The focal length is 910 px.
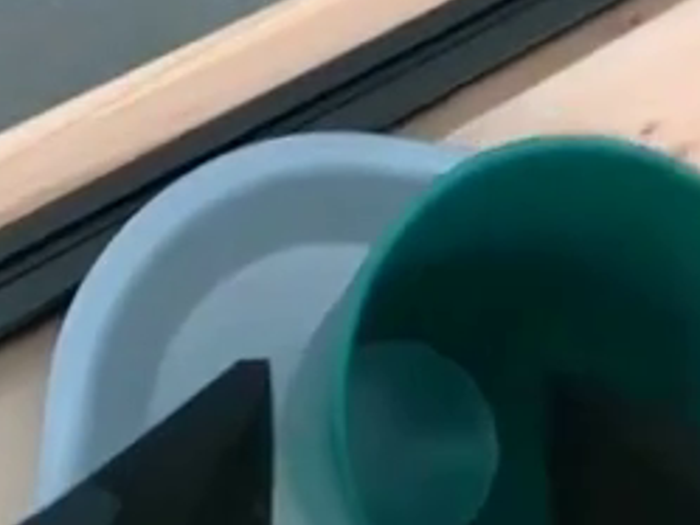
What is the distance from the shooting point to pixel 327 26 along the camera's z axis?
0.219 metres

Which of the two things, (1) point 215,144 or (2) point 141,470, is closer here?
(2) point 141,470

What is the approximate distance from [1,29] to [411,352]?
892 mm

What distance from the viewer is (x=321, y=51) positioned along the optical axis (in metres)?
0.217

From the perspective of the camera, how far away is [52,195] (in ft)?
0.636

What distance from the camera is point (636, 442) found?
81 mm

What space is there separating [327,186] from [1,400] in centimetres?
8.4

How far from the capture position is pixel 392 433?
0.683 ft

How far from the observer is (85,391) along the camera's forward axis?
17.4 centimetres

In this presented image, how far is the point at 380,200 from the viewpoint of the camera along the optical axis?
21.1cm

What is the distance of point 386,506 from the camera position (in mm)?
203

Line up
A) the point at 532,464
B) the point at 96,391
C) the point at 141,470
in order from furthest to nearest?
the point at 532,464 > the point at 96,391 > the point at 141,470

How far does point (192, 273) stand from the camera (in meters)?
0.196

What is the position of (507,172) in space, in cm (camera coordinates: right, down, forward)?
(2.0, -1.2, 12.0)

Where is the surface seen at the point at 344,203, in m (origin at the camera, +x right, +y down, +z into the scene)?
(-0.002, -0.014, 0.209)

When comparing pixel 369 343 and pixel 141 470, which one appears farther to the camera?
pixel 369 343

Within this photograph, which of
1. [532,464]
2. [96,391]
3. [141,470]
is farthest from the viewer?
[532,464]

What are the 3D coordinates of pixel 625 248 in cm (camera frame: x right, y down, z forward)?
(4.3, -0.2, 14.3)

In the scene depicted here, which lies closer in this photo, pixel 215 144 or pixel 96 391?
pixel 96 391

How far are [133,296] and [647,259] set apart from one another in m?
0.099

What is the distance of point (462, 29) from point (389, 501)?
11.5 centimetres

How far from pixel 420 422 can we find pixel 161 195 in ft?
0.256
